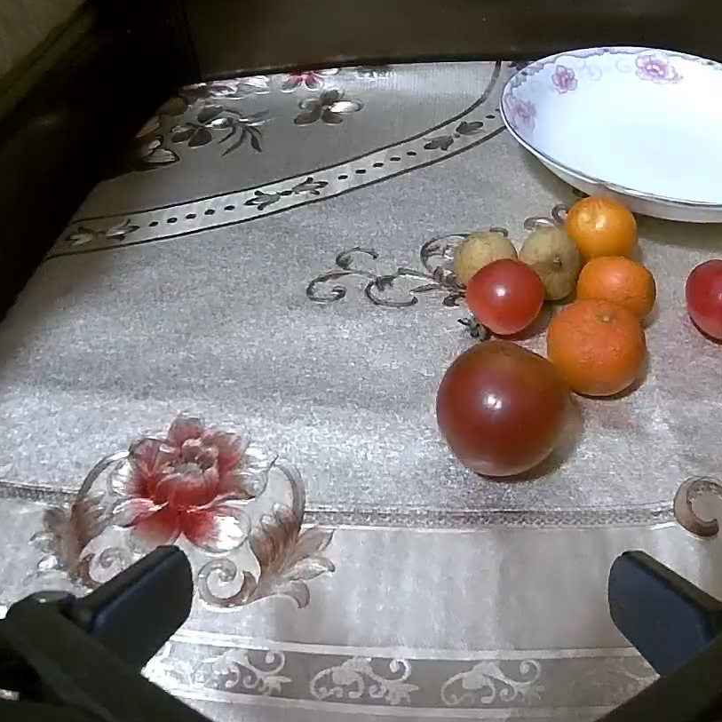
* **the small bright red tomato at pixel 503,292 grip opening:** 2.8 centimetres
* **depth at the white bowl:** 33.9 centimetres
